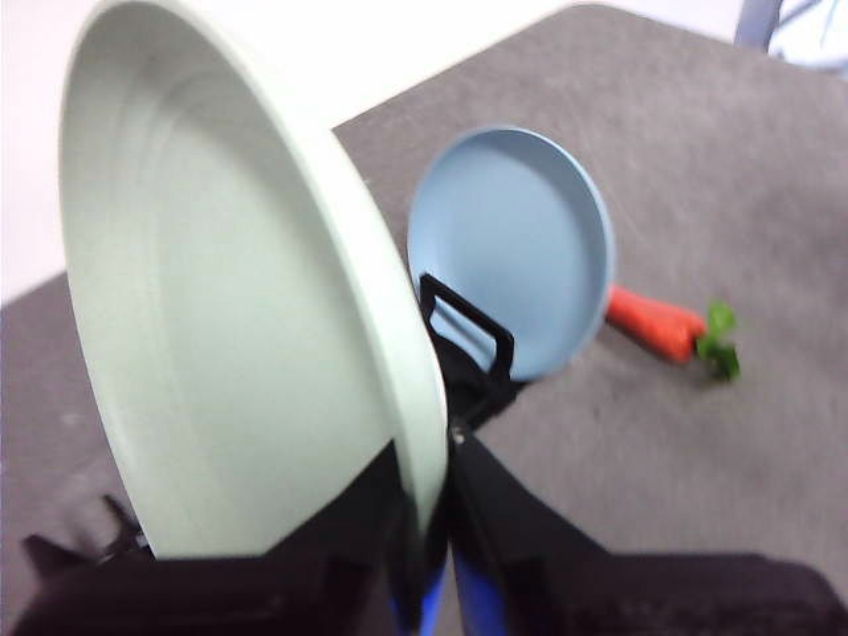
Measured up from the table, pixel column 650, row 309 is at 2.7 cm.
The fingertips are 31.5 cm off the table.
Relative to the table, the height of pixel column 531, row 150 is 17.3 cm.
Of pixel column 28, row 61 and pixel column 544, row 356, pixel column 28, row 61 is higher.
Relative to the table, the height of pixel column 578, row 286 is 10.0 cm.
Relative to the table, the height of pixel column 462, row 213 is 10.3 cm.
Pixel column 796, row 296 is 0.0 cm above the table.
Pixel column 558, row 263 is 10.4 cm above the table.
